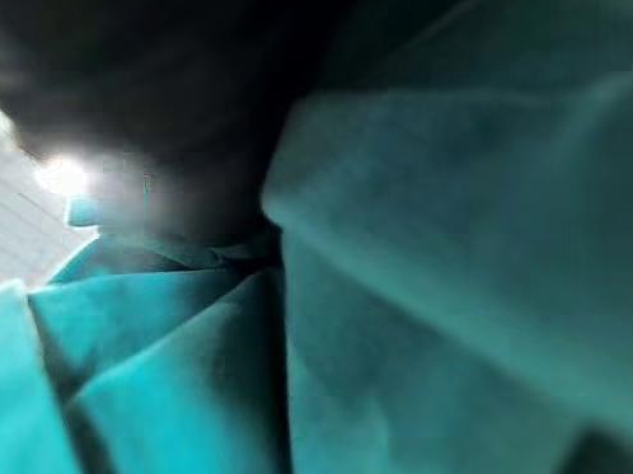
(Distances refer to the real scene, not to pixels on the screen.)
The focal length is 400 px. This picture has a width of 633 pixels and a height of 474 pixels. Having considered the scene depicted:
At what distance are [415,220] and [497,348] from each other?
0.082ft

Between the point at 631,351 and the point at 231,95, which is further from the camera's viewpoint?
the point at 231,95

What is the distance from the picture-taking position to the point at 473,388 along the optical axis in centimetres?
7.2

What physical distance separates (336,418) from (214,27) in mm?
74

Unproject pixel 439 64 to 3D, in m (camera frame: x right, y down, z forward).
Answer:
(0.020, -0.028, 0.066)

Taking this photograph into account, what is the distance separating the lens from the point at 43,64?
63 millimetres

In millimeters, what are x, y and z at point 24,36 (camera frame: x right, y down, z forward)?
(-46, -32, 61)

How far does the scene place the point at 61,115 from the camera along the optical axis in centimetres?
7.2

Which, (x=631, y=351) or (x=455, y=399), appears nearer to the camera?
(x=631, y=351)

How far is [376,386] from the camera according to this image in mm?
78

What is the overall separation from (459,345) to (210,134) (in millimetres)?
60

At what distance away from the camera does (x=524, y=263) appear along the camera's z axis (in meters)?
0.056

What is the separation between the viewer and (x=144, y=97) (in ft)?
0.224

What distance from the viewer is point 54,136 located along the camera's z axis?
78 mm

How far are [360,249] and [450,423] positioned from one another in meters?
0.035

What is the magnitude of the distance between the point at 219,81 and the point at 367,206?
3.5cm

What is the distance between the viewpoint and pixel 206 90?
7.0cm

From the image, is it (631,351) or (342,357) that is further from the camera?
(342,357)

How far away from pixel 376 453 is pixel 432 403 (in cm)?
1.4

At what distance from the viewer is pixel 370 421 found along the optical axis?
0.252 feet

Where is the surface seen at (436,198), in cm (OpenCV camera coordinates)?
(1.9, -0.6, 6.5)
